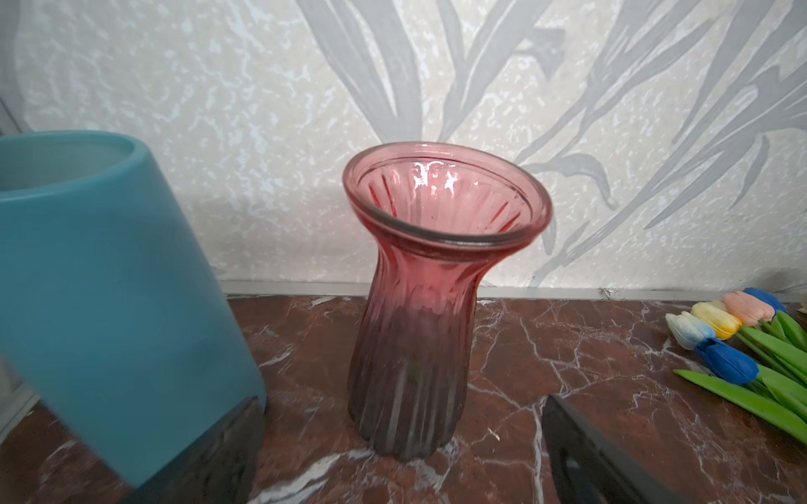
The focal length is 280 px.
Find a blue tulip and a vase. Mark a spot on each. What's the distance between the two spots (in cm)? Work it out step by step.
Blue tulip: pixel (724, 359), depth ≈ 30.2 cm
Vase: pixel (122, 338), depth ≈ 12.9 cm
Offset across the image ≈ 47.9 cm
Depth offset = 30.2 - 12.9 = 17.3 cm
Distance = √(offset across the image² + depth offset²) = √(47.9² + 17.3²) = 50.9 cm
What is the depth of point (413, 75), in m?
0.268
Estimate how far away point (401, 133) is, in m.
0.297
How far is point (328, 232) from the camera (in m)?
0.359
